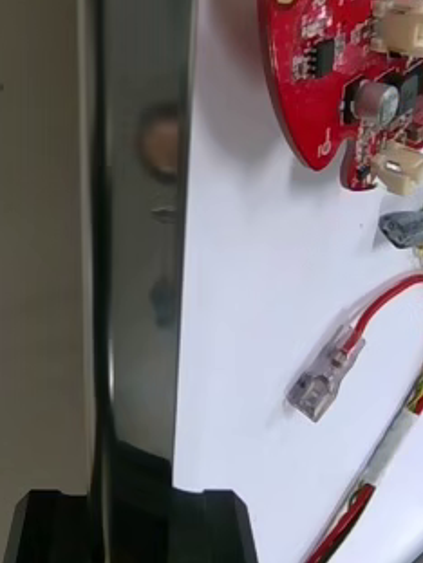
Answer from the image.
Let me know the depth of pixel column 405, row 266. Roughly is fine. Tell me briefly.
About 22 cm from the camera.

How far does pixel column 60, row 231 lie from the point of view of this shot? Roughly is fine. Answer in a sentence.
I'd estimate 13 cm.

Report the depth value at pixel column 234, row 249. Roughly is fine. Answer in a sentence.
It's about 16 cm away.

Pixel column 326, row 349 closer than pixel column 235, row 65? Reply YES or NO.
NO

Find the distance between pixel column 235, row 65 and pixel column 234, row 249. Roughly is fine. Tell me briefly.
Approximately 4 cm.

How much distance separates the camera from pixel column 11, row 419? Roughly is fine. Tell me briefly.
About 15 cm.

